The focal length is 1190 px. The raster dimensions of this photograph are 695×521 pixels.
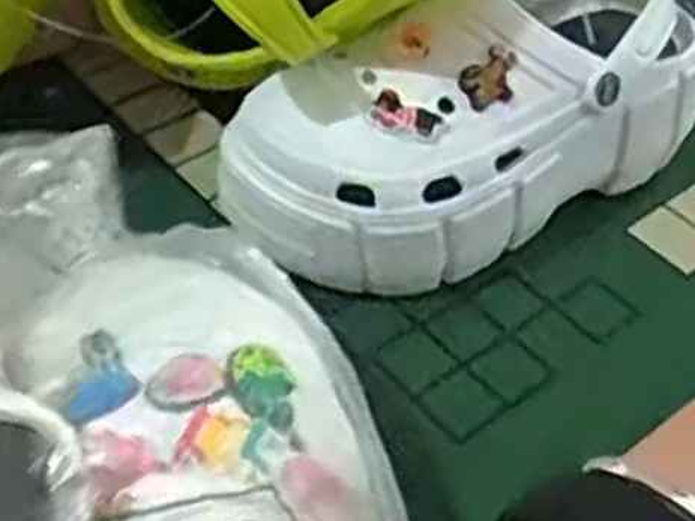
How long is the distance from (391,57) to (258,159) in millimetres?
74

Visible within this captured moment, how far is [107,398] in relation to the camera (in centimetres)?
37.0

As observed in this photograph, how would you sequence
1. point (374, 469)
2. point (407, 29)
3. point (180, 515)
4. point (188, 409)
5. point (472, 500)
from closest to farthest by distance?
point (180, 515)
point (188, 409)
point (374, 469)
point (472, 500)
point (407, 29)

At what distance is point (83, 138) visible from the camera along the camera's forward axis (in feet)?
1.458

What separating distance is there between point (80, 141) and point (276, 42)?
3.39 inches

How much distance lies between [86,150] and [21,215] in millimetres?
44

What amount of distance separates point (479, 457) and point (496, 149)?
5.29 inches

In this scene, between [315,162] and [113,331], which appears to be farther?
[315,162]

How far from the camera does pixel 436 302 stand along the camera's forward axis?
1.814 feet

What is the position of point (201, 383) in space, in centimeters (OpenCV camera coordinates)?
(-4.4, 3.7, 37.7)

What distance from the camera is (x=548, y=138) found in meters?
0.544

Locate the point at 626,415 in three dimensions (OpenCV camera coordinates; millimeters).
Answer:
(120, 66, 512)

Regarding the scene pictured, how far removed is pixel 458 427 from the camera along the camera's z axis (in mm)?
504

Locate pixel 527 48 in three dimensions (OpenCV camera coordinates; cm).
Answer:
(8.1, -9.6, 52.8)

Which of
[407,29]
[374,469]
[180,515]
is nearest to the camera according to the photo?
[180,515]

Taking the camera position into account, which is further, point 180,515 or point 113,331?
point 113,331

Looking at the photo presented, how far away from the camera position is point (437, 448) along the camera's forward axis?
0.491 meters

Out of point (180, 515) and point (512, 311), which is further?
point (512, 311)

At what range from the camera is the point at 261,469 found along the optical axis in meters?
0.350

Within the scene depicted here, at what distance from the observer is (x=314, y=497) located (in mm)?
356

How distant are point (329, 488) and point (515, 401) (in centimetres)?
16.7

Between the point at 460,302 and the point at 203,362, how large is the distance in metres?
0.197

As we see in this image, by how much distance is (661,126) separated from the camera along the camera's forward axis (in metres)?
0.593
